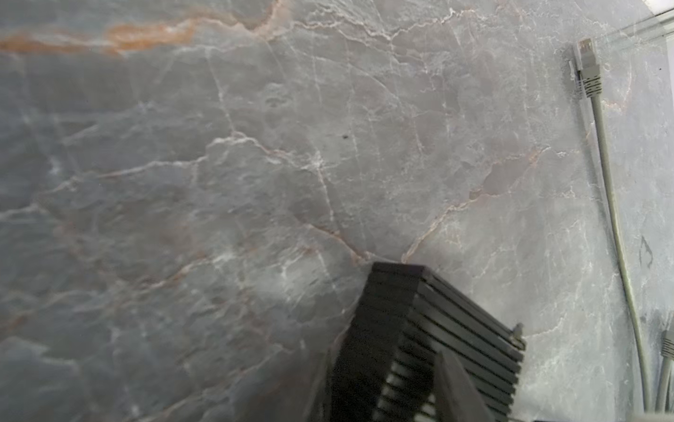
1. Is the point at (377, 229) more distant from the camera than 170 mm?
no
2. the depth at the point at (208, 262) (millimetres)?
92 mm
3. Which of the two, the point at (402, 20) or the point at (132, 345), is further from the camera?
the point at (402, 20)
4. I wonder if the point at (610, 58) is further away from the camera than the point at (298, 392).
yes
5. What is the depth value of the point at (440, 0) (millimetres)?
145 mm
